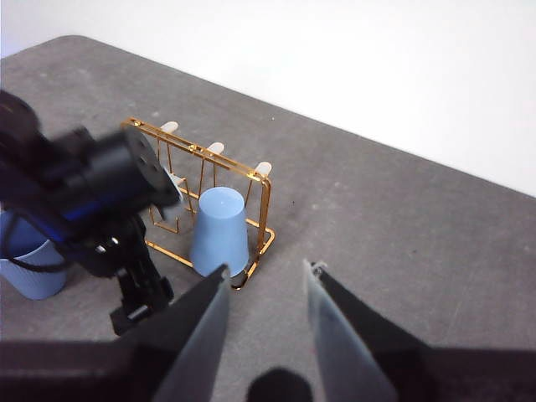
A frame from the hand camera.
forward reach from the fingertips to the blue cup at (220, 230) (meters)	0.292
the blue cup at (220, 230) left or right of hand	left
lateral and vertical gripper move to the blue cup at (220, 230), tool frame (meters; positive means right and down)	[-0.064, 0.125]
